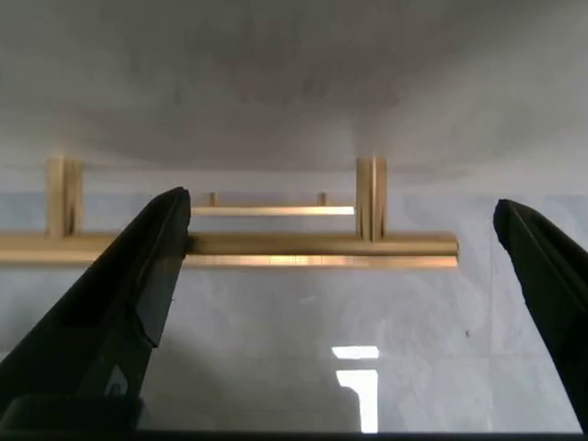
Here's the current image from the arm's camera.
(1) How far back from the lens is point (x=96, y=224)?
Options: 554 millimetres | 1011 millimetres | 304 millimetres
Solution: 554 millimetres
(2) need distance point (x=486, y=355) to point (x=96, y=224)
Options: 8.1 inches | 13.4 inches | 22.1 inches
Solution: 22.1 inches
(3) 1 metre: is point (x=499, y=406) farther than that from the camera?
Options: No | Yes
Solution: No
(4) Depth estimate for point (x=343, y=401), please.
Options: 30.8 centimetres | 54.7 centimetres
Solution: 54.7 centimetres
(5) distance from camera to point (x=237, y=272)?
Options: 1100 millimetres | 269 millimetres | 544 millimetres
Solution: 544 millimetres
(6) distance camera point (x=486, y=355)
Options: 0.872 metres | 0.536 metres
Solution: 0.536 metres
